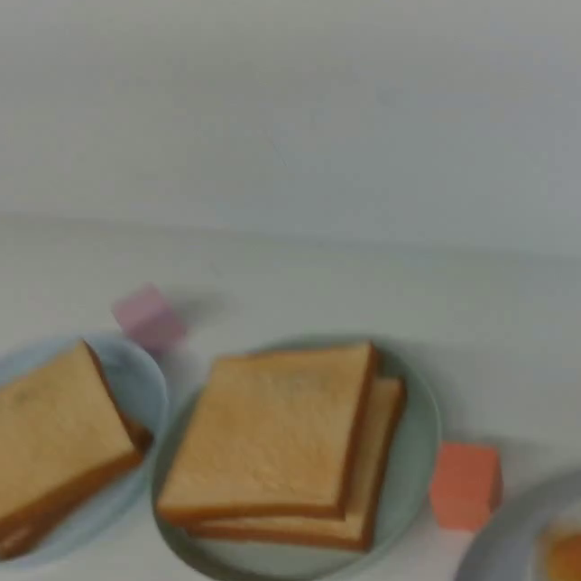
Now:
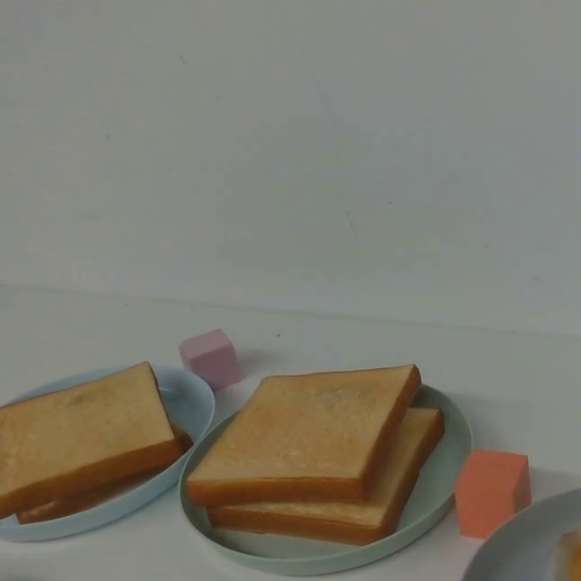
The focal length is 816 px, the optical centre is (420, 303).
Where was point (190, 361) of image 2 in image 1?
[128, 329]
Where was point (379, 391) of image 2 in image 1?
[339, 381]
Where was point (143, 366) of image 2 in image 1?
[80, 347]
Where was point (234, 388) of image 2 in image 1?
[178, 350]
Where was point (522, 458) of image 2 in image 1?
[494, 451]
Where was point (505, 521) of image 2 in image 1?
[483, 526]
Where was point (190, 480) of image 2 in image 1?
[161, 504]
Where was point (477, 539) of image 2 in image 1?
[456, 537]
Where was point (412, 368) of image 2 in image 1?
[369, 346]
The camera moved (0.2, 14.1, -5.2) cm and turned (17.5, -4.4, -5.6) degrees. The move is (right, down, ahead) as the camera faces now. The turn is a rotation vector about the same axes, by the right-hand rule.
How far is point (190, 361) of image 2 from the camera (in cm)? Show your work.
Same point in image 1: (128, 329)
Lens distortion: small
Corrected for the turn = (128, 329) rotated by (-17.5, 4.4, 5.6) degrees = (170, 558)
Disparity in y = 558 - 361 = 197 px
Pixels from centre = 558 - 303 = 255 px
Depth = (focal length * move down - pixels from centre * move ahead) / disparity = (816 * 14.1 - 255 * (-5.2)) / 197 = (11505.6 - (-1326)) / 197 = 12831.6 / 197 = 65.1 cm
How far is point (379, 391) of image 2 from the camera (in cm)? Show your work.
Same point in image 1: (339, 381)
Lens distortion: small
Corrected for the turn = (339, 381) rotated by (-17.5, 4.4, 5.6) degrees = (378, 641)
Disparity in y = 641 - 391 = 250 px
Pixels from centre = 641 - 303 = 338 px
Depth = (focal length * move down - pixels from centre * move ahead) / disparity = (816 * 14.1 - 338 * (-5.2)) / 250 = (11505.6 - (-1757.6)) / 250 = 13263.2 / 250 = 53.1 cm
